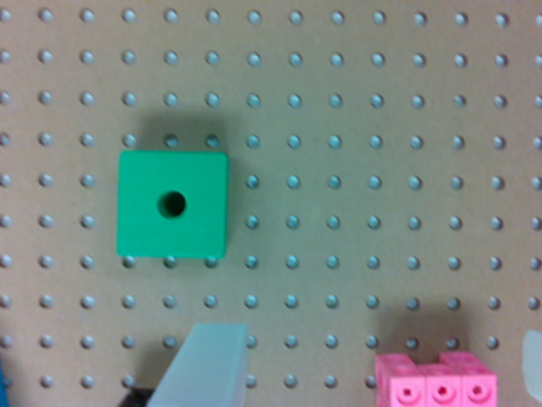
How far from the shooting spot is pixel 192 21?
0.318 metres

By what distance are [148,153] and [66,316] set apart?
4.66 inches

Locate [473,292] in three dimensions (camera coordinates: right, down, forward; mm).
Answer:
(125, 56, 326)

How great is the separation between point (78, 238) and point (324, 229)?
0.152 m

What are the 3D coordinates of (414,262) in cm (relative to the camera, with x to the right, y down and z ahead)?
(8.8, 3.7, 32.5)

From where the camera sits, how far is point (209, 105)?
1.051 feet

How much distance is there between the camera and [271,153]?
0.321 meters

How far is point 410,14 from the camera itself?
31.9 centimetres

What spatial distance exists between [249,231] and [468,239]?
0.136 meters

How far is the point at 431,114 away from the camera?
0.321 meters

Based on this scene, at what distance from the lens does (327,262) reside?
1.064ft

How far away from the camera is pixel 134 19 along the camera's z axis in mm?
318

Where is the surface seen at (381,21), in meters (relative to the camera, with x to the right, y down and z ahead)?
(0.067, -0.111, 0.320)

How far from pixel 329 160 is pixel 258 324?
112 mm

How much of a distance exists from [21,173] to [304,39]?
19.1cm

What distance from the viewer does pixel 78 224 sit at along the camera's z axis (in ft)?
1.056

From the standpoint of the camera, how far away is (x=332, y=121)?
32.1cm
